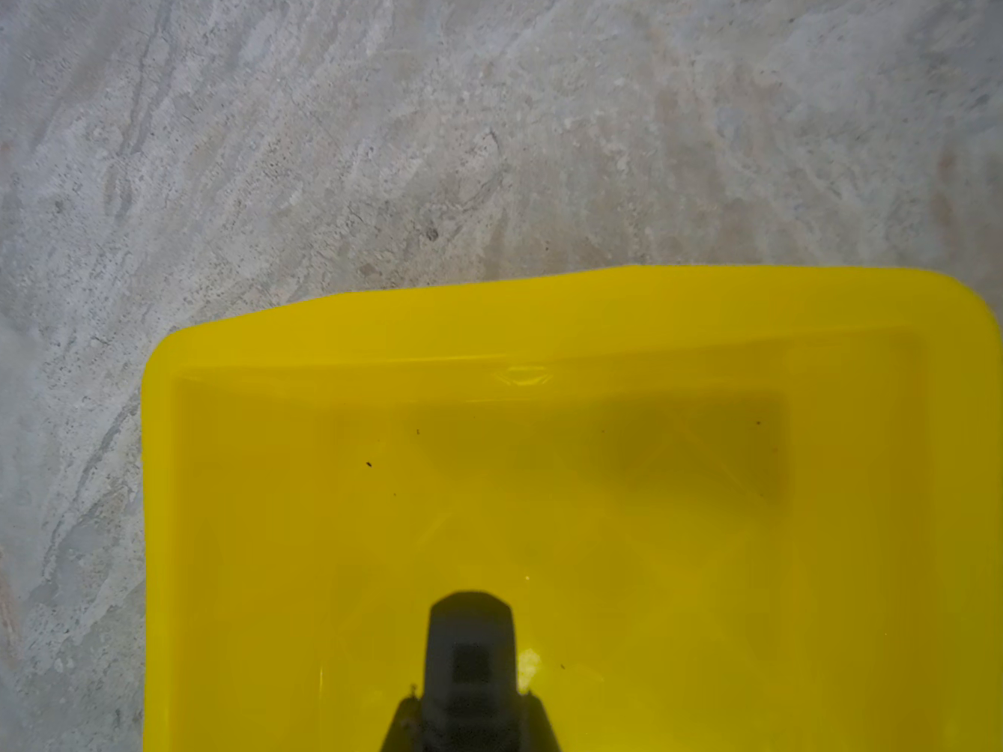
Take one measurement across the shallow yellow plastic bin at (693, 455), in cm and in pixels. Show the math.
Actual span ~ 17.9 cm
Edges: (147, 577), (1002, 577)
Span in pixels = 1002 - 147 = 855 px
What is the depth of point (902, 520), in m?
0.09
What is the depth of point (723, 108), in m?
0.17
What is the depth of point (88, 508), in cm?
23.9
